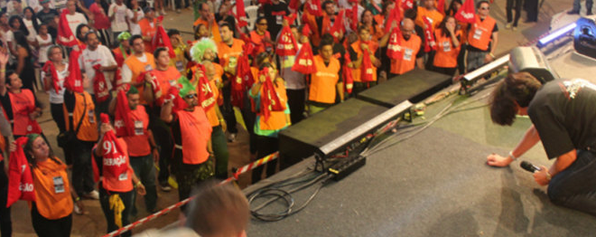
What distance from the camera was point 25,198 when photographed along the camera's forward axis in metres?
3.80

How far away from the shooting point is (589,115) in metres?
2.79

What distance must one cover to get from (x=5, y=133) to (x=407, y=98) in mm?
4407

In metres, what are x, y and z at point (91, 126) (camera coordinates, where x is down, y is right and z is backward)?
(0.08, -2.13, -5.03)

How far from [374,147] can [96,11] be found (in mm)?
7113

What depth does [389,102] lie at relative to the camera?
16.7 feet

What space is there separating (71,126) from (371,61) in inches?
146

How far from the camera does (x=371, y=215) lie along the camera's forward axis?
3243 mm

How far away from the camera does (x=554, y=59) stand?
647 centimetres

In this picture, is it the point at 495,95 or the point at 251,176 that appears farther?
the point at 251,176

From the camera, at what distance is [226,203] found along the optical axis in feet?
5.02

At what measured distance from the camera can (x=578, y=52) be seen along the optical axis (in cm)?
651

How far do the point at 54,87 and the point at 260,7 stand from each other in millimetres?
4805

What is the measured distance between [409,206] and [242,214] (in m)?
2.00

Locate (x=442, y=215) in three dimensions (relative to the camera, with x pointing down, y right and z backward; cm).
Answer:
(65, 97, -322)

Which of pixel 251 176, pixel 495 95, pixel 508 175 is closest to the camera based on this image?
pixel 495 95

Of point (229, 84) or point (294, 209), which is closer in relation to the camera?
point (294, 209)

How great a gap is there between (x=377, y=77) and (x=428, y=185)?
12.9 feet

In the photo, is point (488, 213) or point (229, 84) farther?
point (229, 84)

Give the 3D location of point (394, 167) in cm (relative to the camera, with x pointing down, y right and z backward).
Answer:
(39, 76, -384)

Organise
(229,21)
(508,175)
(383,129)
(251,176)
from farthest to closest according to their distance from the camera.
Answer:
1. (229,21)
2. (251,176)
3. (383,129)
4. (508,175)

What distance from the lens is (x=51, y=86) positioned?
542 centimetres

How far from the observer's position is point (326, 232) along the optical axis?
3.10 m
